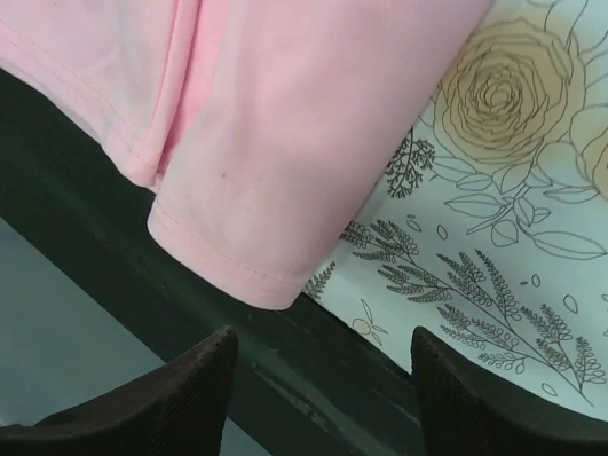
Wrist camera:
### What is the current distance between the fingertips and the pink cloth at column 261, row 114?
7.8 centimeters.

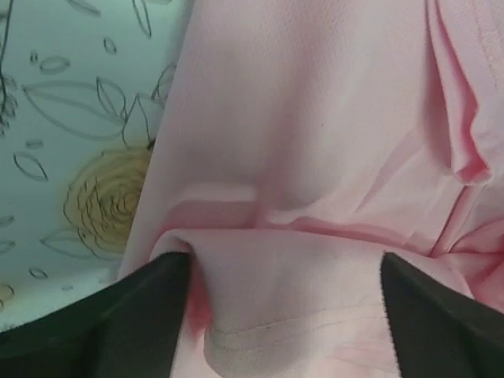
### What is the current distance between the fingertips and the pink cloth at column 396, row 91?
7.1 centimeters.

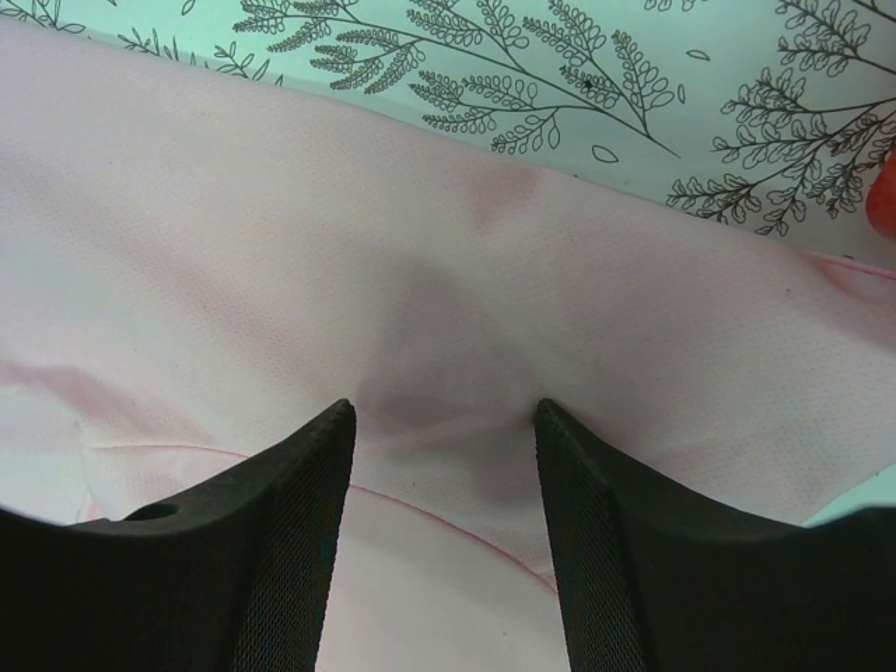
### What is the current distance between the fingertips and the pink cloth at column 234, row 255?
7.5 centimeters.

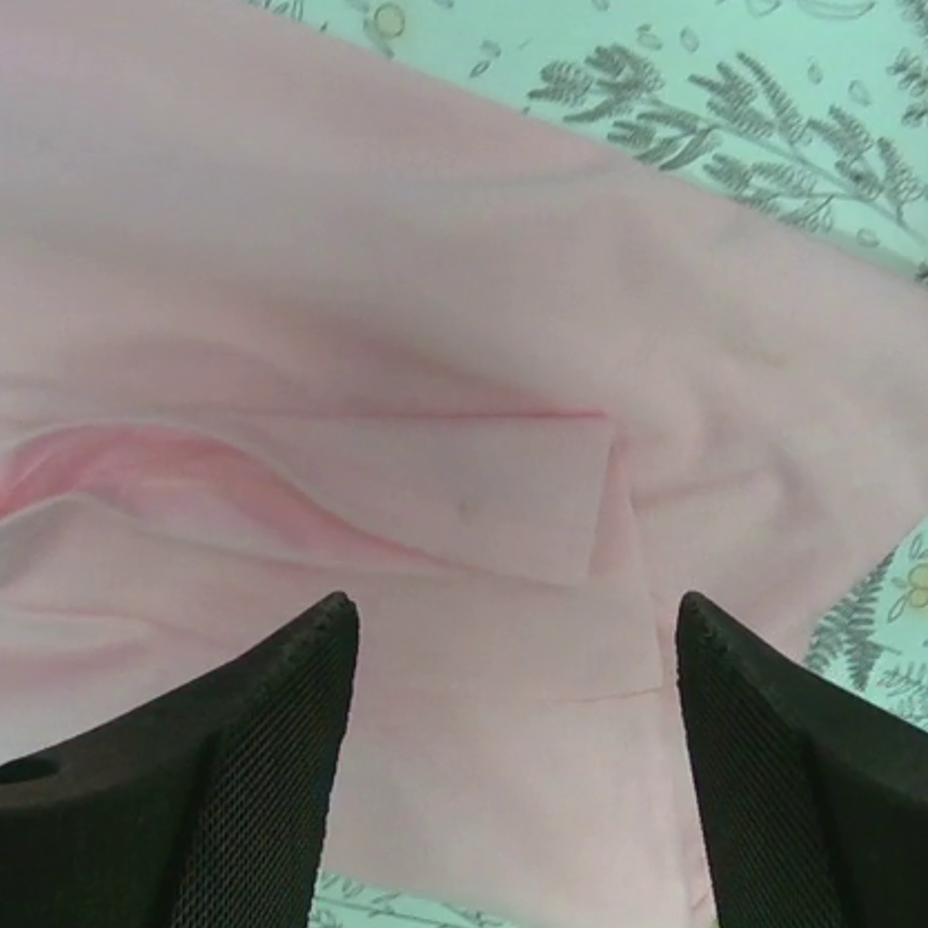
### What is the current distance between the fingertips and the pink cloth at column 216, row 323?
12.7 centimeters.

